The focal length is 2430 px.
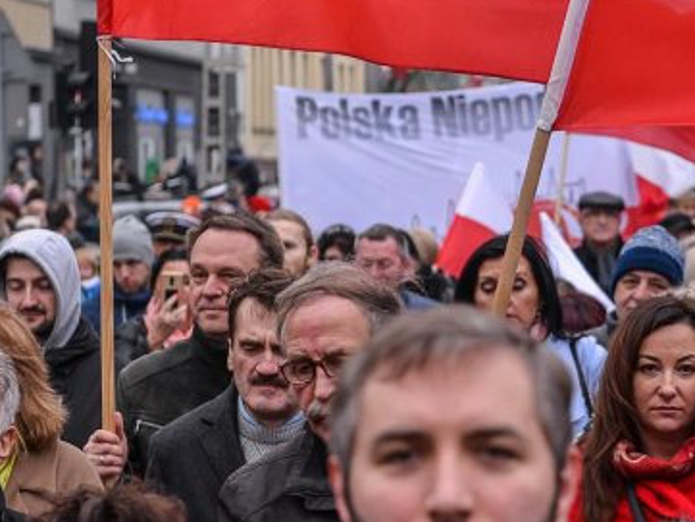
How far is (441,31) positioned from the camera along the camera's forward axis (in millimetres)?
7099

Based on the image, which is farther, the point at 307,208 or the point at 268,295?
the point at 307,208

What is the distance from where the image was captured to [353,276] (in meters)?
5.78

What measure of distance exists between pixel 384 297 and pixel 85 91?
14.7 metres

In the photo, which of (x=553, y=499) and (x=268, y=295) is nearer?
(x=553, y=499)

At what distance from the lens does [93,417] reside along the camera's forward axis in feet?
25.8

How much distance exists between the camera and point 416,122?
48.8 feet

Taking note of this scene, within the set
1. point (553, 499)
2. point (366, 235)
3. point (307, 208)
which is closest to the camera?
point (553, 499)

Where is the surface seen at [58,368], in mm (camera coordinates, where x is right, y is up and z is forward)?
(-963, -360, 8255)

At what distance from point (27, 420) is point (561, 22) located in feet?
7.05

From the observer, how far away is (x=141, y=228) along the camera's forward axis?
1198 centimetres

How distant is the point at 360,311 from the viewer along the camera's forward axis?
5.62 metres

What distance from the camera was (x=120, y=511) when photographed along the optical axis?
15.8ft

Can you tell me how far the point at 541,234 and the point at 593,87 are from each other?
20.6ft

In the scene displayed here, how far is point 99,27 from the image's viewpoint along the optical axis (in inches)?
275

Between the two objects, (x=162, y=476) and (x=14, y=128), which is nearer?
(x=162, y=476)

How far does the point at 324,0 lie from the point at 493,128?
8103 millimetres

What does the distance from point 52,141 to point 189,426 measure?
41807mm

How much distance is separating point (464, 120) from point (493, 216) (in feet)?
8.48

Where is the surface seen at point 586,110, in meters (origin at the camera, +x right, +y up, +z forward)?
(0.59, 0.37, 5.98)

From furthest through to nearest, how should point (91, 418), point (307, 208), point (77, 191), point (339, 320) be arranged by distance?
point (77, 191) > point (307, 208) > point (91, 418) > point (339, 320)

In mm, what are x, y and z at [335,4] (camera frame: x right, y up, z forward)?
(-33, 745, 7089)

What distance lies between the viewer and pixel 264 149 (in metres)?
77.6
